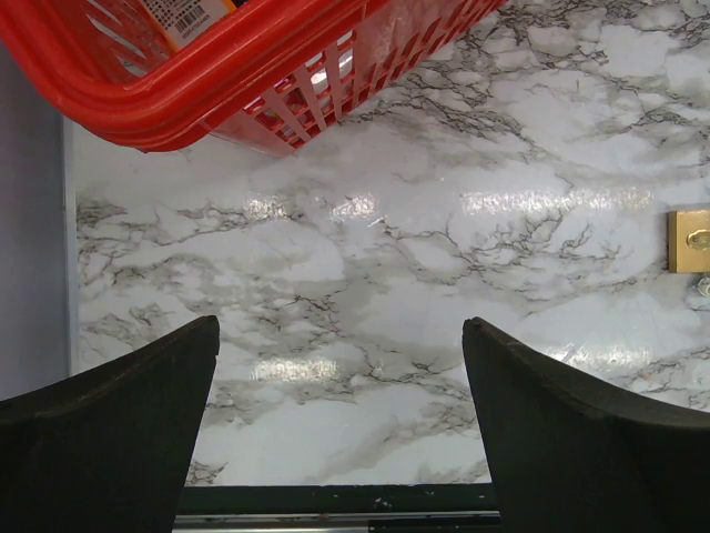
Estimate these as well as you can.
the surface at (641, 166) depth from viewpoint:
35.4 centimeters
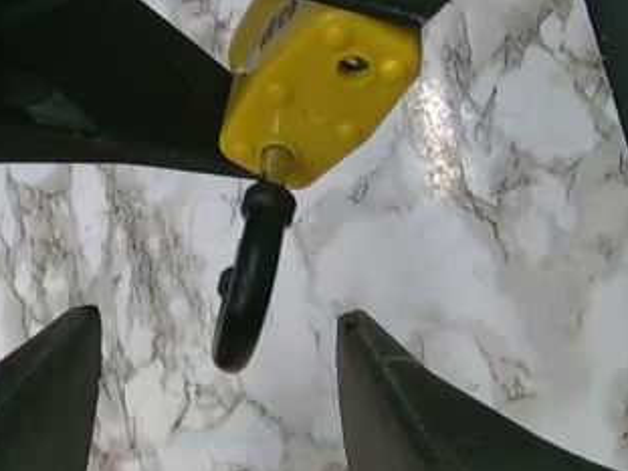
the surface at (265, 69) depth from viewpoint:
14.7 centimeters
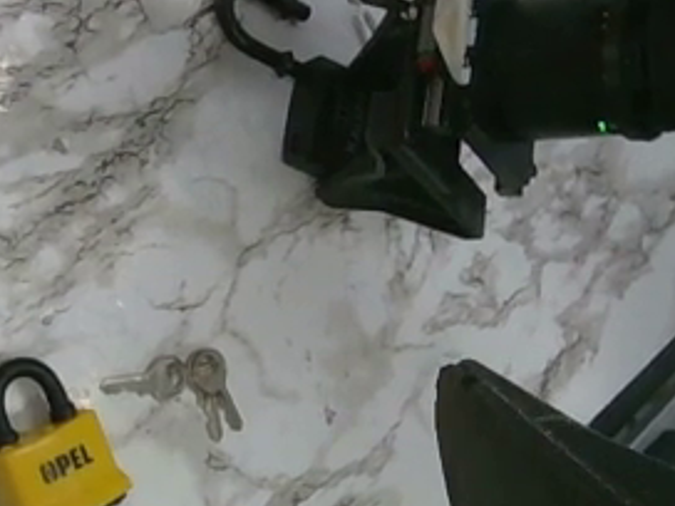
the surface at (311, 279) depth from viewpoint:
46.8 centimeters
